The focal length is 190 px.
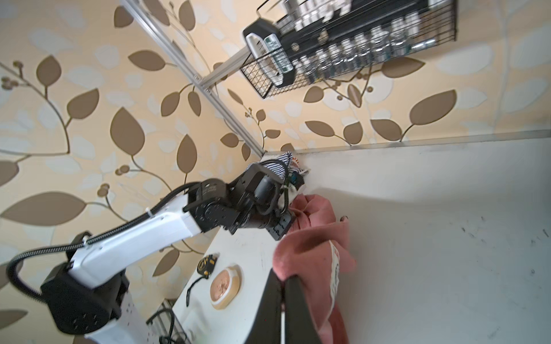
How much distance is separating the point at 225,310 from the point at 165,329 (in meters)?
0.281

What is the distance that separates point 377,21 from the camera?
252 millimetres

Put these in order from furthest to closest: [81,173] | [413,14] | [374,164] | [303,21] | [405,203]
[81,173]
[374,164]
[405,203]
[303,21]
[413,14]

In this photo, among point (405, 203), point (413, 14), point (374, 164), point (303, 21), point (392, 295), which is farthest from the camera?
point (374, 164)

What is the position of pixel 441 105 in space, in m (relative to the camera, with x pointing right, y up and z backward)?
(0.403, 0.151, -0.451)

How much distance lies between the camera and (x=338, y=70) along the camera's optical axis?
33.4cm

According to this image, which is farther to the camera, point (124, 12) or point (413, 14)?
point (124, 12)

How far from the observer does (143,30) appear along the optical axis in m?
0.722

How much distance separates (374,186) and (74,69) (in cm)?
95.6

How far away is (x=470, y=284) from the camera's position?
0.314 metres

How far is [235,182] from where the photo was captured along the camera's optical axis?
39.9 centimetres

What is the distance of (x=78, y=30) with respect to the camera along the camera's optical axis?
0.612 meters

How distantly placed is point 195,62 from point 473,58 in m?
0.851

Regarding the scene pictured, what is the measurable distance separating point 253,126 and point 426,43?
0.758 meters

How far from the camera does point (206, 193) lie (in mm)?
357

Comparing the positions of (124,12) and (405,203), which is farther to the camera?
(124,12)

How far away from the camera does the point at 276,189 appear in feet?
1.333

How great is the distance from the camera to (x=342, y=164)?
0.650m

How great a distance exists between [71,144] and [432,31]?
907mm

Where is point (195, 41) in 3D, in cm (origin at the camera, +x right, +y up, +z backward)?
(-28.2, 43.8, -68.7)

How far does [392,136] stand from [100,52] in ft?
3.209

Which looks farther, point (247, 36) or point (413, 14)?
point (247, 36)

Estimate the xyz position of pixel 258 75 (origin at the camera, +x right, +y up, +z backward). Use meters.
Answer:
(-0.037, 0.208, -0.439)
